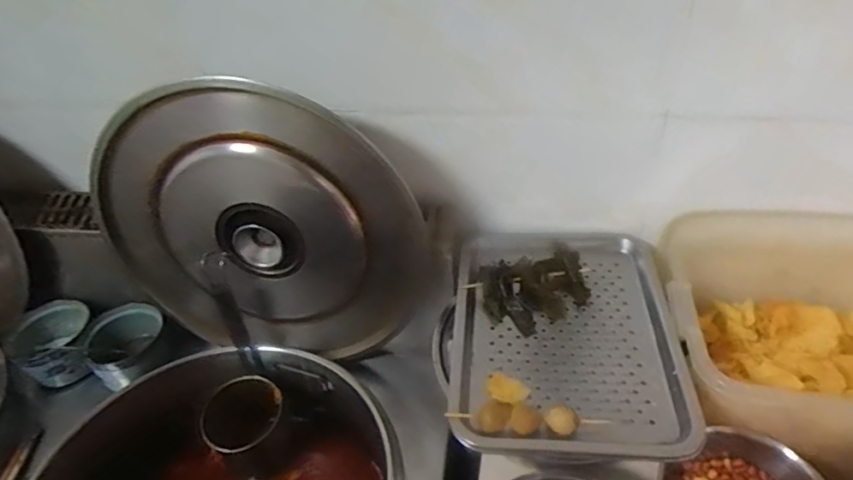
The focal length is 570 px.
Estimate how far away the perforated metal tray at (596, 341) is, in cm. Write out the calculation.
Opposite edges: (446, 394), (697, 394)
Actual span ≈ 31.4 cm
Span in the image = 697 − 446 = 251 px
Depth = focal length × actual span ÷ span in the image = 570 × 31.4 ÷ 251 = 71.3 cm
